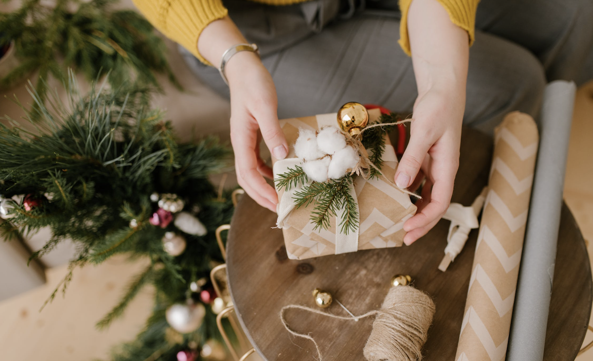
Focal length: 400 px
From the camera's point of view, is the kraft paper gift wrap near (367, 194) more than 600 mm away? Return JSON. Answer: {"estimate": false}
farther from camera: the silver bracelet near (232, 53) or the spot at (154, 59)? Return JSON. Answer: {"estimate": "spot at (154, 59)"}
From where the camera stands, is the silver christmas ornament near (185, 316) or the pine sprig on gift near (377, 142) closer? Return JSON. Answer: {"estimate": "pine sprig on gift"}
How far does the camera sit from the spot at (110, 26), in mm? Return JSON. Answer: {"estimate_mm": 680}
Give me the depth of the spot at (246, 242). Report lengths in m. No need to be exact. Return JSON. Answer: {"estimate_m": 0.52}
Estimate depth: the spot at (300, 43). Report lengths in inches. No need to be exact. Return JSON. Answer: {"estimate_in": 26}
